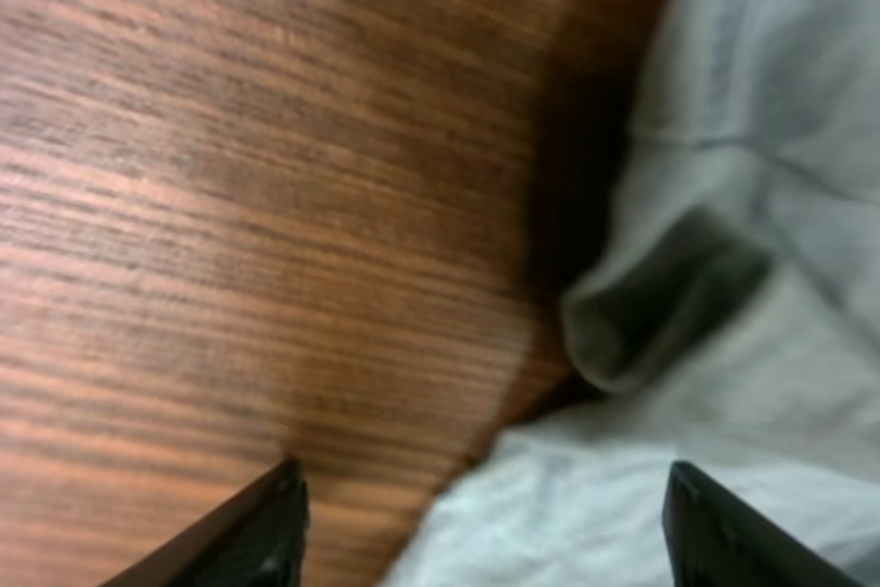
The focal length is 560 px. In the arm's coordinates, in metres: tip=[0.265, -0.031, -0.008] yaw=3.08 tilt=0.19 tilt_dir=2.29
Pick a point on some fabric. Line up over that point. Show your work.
Fabric: at (803, 316)
Spot straight below the gripper: (480, 457)
Error right in the image ~ 0.051 m
Error up in the image ~ 0.029 m
Image right, in the arm's axes = (cos(yaw), sin(yaw)) = (cos(3.08), sin(3.08)) = (-0.998, 0.062)
Image up, in the arm's axes = (-sin(yaw), cos(yaw)) = (-0.062, -0.998)
Move = error right * image right + error up * image up = 0.051 * (-0.998, 0.062) + 0.029 * (-0.062, -0.998) = (-0.053, -0.026) m
Goal = tip + move = (0.265, -0.031) + (-0.053, -0.026) = (0.212, -0.057) m
Distance to move = sqrt((-0.053)**2 + (-0.026)**2) = 0.059 m
Lined up before moving (within 0.02 m)? 0.059 >= 0.02, so no
